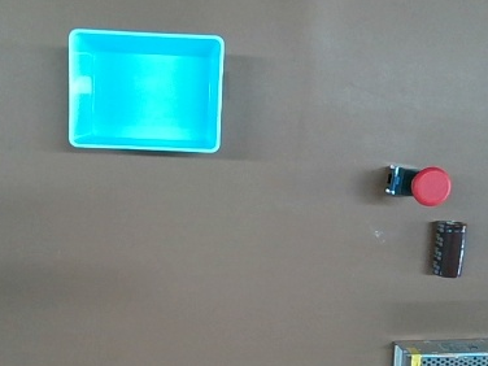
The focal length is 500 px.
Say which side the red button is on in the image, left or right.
right
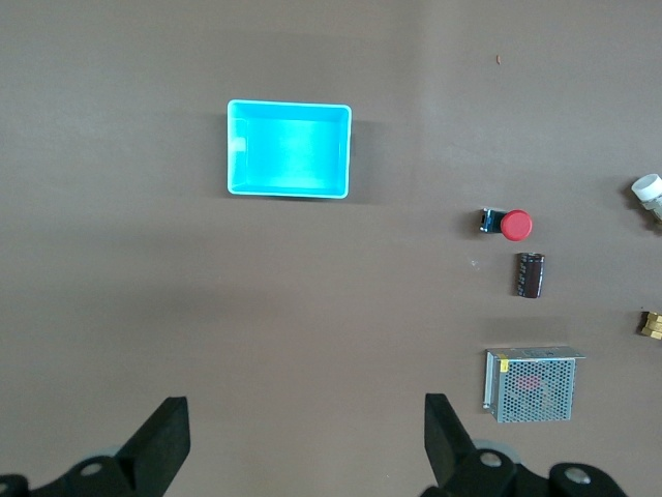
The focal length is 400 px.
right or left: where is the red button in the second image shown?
right
